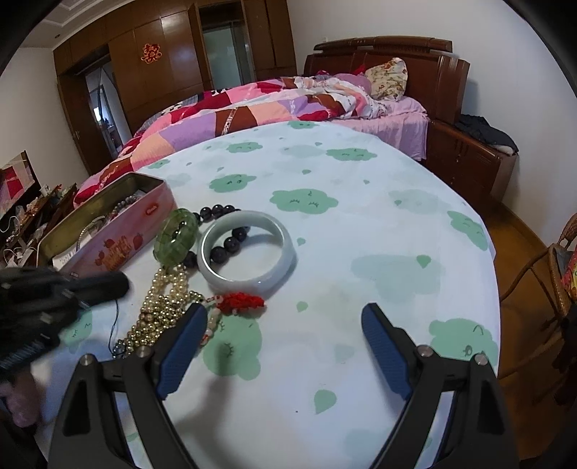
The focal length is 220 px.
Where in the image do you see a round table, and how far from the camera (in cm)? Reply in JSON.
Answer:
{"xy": [360, 235], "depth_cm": 17.2}

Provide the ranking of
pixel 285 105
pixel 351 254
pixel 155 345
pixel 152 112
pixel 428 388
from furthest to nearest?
1. pixel 152 112
2. pixel 285 105
3. pixel 351 254
4. pixel 155 345
5. pixel 428 388

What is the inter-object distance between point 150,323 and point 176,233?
7.8 cm

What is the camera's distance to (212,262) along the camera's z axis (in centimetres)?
17.8

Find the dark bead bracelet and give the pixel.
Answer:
(232, 245)

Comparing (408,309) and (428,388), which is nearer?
(428,388)

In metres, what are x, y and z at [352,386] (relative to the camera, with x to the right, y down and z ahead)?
(0.037, 0.072, 0.093)

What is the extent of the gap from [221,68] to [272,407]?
4.216m

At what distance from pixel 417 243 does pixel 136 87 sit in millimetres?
3485

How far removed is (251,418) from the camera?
8.8cm

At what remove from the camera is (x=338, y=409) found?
0.085m

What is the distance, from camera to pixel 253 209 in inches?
8.79

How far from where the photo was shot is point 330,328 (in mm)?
122

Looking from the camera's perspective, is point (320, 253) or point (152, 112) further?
point (152, 112)

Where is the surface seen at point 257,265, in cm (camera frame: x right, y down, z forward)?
(-1.8, 1.5, 17.0)

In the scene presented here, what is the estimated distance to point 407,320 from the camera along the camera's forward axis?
0.361 ft

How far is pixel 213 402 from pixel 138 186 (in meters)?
0.335

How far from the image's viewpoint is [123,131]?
336.3 centimetres

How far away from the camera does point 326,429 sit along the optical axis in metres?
0.078
